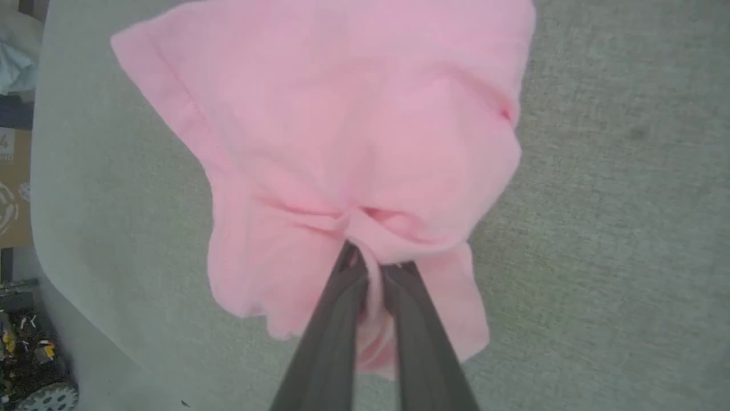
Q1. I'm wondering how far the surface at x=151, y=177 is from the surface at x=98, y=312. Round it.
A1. about 16 centimeters

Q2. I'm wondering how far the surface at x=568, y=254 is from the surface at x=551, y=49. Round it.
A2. about 9 centimeters

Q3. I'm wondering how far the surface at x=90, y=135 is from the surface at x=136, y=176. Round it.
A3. about 8 centimeters

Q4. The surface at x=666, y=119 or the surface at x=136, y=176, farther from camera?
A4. the surface at x=136, y=176

